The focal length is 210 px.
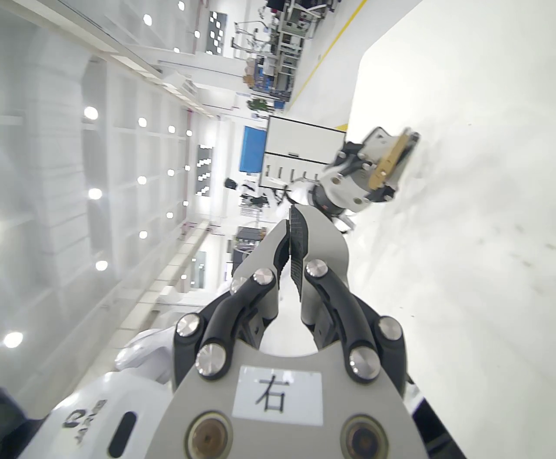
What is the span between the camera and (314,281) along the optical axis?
9.8cm

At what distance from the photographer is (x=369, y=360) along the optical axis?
2.67 inches

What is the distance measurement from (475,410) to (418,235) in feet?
0.740

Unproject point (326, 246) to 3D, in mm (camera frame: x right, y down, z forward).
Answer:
(29, 16, 115)

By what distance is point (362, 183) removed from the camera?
27.0 cm

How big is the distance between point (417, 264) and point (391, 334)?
11.53 inches

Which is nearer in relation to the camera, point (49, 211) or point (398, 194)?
point (398, 194)

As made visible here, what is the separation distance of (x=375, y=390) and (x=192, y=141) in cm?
811.6

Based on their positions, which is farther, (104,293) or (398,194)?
(104,293)

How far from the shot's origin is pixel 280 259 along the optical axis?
0.123 m

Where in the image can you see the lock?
[389,163]

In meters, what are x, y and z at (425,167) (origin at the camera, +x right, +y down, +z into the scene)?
(0.240, -0.078, 0.320)

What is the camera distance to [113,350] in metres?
4.635

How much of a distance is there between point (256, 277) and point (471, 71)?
37.6cm

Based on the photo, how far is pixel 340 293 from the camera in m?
0.091

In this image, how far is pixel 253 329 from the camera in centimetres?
9.6

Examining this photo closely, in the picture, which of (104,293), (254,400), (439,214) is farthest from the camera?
(104,293)

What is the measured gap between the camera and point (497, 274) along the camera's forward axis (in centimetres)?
20.0
